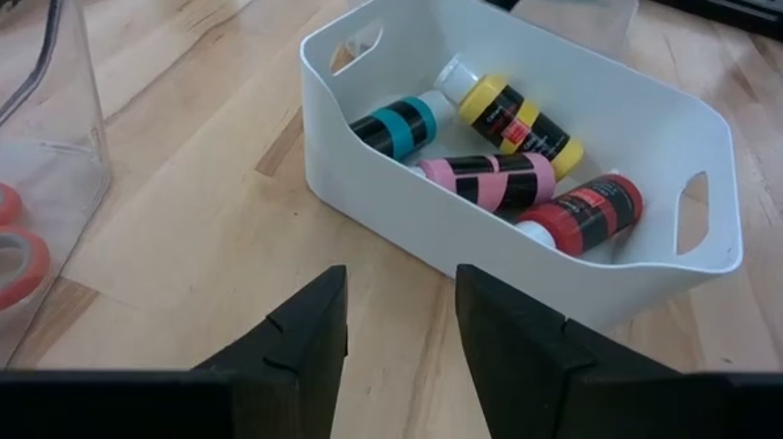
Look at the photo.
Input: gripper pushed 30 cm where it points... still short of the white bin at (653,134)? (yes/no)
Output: No.
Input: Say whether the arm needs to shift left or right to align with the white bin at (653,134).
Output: Right.
